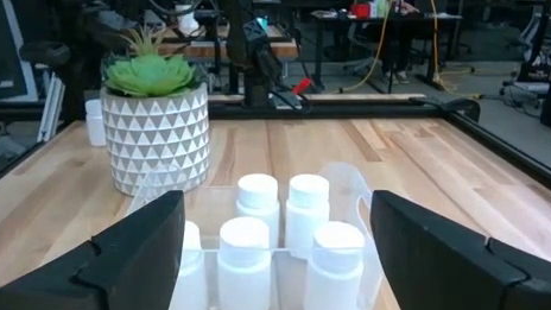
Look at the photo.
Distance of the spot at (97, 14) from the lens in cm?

about 49.3 cm

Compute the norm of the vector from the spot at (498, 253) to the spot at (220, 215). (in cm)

about 35.6 cm

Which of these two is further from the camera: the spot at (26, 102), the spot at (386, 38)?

the spot at (386, 38)

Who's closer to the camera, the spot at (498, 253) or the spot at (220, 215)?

the spot at (498, 253)

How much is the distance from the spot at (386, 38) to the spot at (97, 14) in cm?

about 348.2 cm

